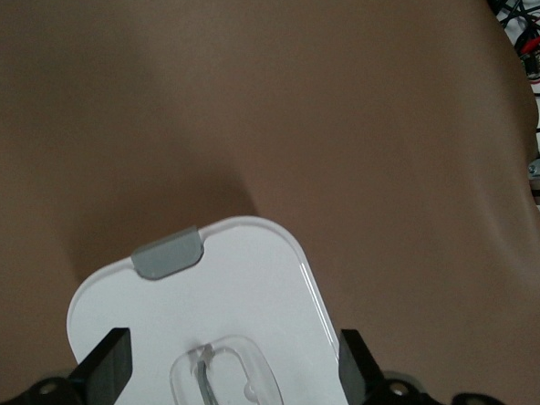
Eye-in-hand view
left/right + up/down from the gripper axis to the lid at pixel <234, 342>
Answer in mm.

left 12 and down 76

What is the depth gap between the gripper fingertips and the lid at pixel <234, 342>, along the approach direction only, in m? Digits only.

0.169

